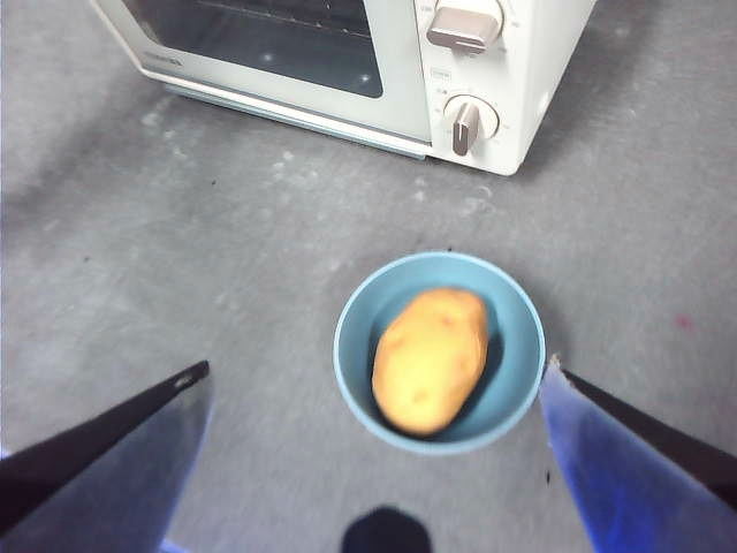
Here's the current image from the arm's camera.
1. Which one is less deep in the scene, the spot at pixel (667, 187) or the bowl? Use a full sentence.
Between the spot at pixel (667, 187) and the bowl, the lens is nearest to the bowl.
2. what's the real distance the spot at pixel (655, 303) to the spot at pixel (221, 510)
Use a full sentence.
The real-world distance between the spot at pixel (655, 303) and the spot at pixel (221, 510) is approximately 12.2 inches.
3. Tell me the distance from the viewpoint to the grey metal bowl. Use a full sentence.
I don't see the grey metal bowl anywhere in the frame.
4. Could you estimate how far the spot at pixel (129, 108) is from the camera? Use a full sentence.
The spot at pixel (129, 108) appears at a camera distance of 20.3 inches.
